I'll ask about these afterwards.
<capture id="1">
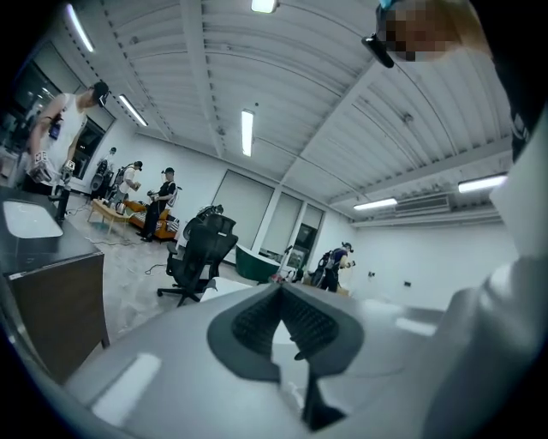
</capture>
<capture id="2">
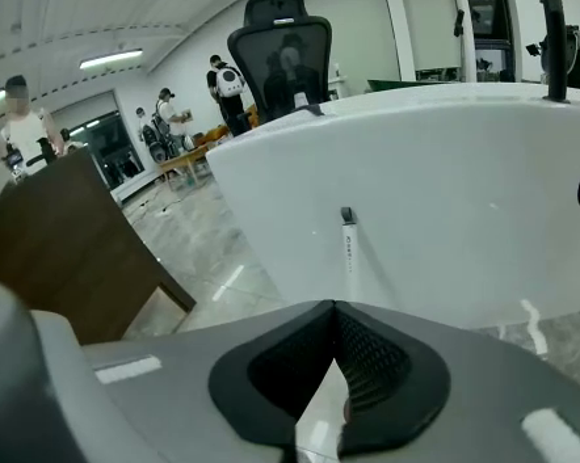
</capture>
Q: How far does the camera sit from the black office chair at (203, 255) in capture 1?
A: approx. 1.1 m
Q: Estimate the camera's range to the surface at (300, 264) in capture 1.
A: approx. 4.0 m
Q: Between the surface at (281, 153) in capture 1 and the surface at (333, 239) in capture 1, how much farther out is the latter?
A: approx. 1.5 m
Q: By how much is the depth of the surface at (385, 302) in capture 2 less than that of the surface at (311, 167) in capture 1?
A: 2.3 m
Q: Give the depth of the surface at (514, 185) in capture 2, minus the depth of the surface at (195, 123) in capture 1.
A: -2.1 m
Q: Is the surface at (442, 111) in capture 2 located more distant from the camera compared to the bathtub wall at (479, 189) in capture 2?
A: no
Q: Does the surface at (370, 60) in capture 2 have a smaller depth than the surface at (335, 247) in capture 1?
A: yes
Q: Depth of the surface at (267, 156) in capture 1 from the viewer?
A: approx. 2.9 m
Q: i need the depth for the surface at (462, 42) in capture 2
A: approx. 1.3 m
